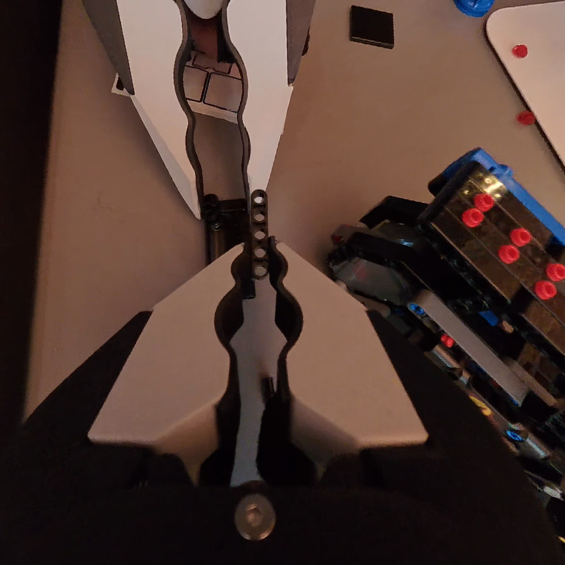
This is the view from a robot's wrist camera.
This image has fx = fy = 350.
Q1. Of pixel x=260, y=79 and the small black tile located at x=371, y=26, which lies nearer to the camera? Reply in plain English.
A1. Pixel x=260, y=79, I think.

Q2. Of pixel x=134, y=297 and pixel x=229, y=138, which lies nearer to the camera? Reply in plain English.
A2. Pixel x=134, y=297, I think.

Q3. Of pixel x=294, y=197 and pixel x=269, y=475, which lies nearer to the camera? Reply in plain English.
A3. Pixel x=269, y=475, I think.

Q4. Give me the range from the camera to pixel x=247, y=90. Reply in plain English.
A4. Estimated at 151 mm.

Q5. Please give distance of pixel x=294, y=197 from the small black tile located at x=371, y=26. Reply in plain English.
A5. Estimated: 155 mm.

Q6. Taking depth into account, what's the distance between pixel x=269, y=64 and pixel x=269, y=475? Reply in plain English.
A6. Roughly 185 mm in a straight line.

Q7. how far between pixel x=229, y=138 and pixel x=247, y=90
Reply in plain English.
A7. That's roughly 59 mm.

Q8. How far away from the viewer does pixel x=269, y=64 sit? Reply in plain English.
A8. Close to 148 mm.

